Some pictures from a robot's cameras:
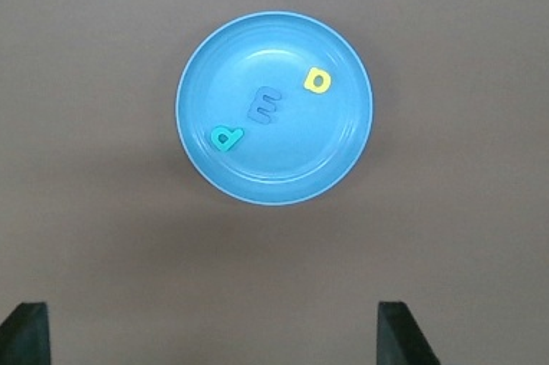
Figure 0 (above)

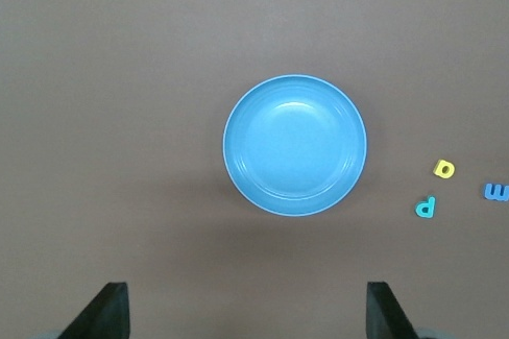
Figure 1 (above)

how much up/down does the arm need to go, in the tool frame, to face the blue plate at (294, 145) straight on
up 0.016 m
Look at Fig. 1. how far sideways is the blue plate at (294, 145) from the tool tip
right 0.038 m
